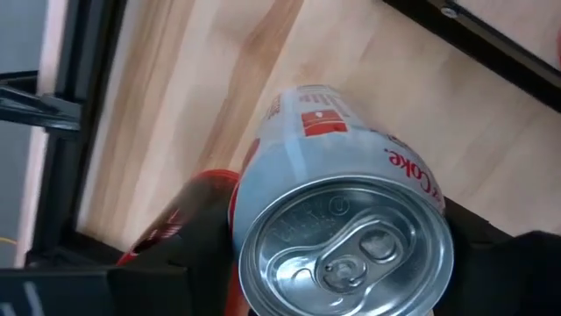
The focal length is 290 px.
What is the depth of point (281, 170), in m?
0.068
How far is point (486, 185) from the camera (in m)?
0.183
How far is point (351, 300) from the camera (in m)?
0.074
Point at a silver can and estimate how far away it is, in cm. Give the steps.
Position in the image: (342, 236)
Endpoints: (232, 200), (443, 200)
Size in pixels = 443 − 232 = 211 px
Actual size ≈ 5.3 cm
Distance from the camera = focal length × actual size ÷ size in pixels = 290 × 5.3 ÷ 211 = 7.3 cm
